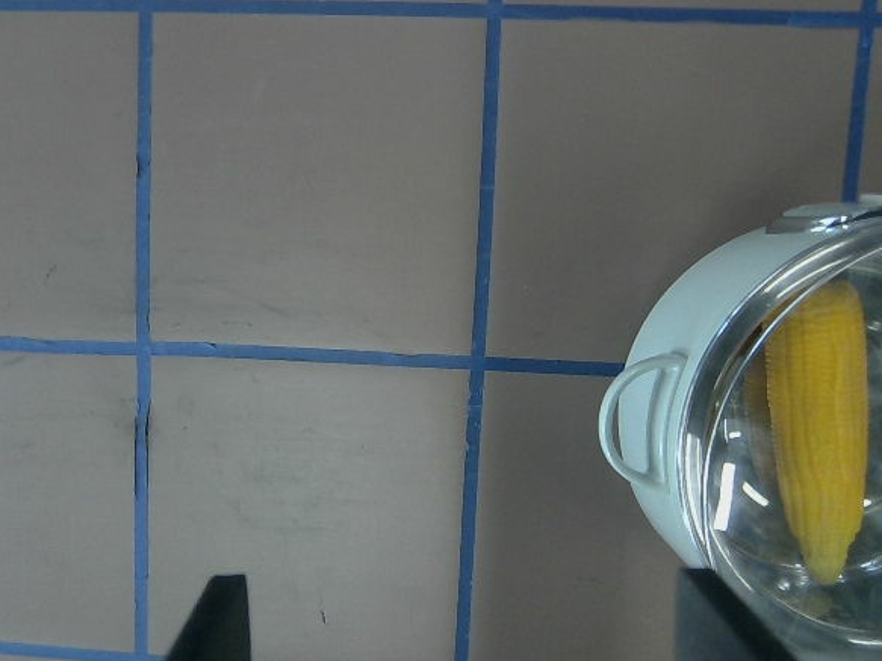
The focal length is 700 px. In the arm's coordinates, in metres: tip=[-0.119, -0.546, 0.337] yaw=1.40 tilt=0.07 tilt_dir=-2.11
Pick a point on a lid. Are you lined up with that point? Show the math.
Lid: at (782, 448)
Spot straight below the gripper: (452, 380)
Error right in the image ≈ 0.193 m
Error up in the image ≈ -0.029 m
Image right, in the arm's axes = (cos(yaw), sin(yaw)) = (cos(1.40), sin(1.40)) = (0.170, 0.985)
Image up, in the arm's axes = (-sin(yaw), cos(yaw)) = (-0.985, 0.170)
Move = error right × image right + error up × image up = 0.193 × (0.170, 0.985) + (-0.029) × (-0.985, 0.170) = (0.061, 0.185) m
Target = tip + move = (-0.119, -0.546) + (0.061, 0.185) = (-0.058, -0.361) m
Distance to move = √(0.061² + 0.185²) = 0.195 m
Lined up (within 0.02 m)? 0.195 ≥ 0.02, so no
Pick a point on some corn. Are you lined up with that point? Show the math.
Corn: at (816, 363)
Spot straight below the gripper: (452, 380)
Error right in the image ≈ 0.200 m
Error up in the image ≈ 0.024 m
Image right, in the arm's axes = (cos(yaw), sin(yaw)) = (cos(1.40), sin(1.40)) = (0.170, 0.985)
Image up, in the arm's axes = (-sin(yaw), cos(yaw)) = (-0.985, 0.170)
Move = error right × image right + error up × image up = 0.200 × (0.170, 0.985) + 0.024 × (-0.985, 0.170) = (0.010, 0.201) m
Target = tip + move = (-0.119, -0.546) + (0.010, 0.201) = (-0.109, -0.345) m
Distance to move = √(0.010² + 0.201²) = 0.201 m
Lined up (within 0.02 m)? 0.201 ≥ 0.02, so no
